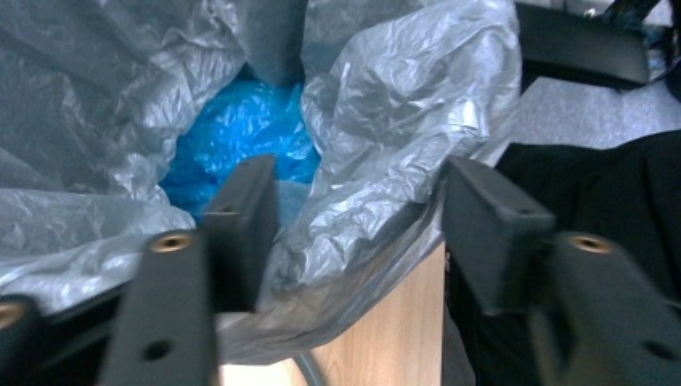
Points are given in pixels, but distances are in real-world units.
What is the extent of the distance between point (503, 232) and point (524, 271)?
0.035ft

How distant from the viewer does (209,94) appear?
264 millimetres

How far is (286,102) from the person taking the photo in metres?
0.28

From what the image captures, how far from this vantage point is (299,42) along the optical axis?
0.25 metres

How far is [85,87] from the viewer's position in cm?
22.5

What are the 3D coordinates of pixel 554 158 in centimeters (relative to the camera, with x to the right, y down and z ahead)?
(26.5, -4.3, 42.8)

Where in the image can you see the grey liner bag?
(386, 121)

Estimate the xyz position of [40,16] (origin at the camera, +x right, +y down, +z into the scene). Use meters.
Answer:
(-0.168, -0.099, 0.194)

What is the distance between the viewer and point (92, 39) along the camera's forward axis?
22.0 cm

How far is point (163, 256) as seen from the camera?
6.9cm

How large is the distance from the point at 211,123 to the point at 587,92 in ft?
4.27

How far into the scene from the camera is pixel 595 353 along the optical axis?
5.2 cm

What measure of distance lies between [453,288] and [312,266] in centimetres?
32.1

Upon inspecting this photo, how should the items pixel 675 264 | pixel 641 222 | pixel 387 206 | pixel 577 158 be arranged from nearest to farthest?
pixel 387 206 → pixel 675 264 → pixel 641 222 → pixel 577 158

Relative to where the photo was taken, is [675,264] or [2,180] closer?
[2,180]

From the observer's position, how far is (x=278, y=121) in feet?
0.89
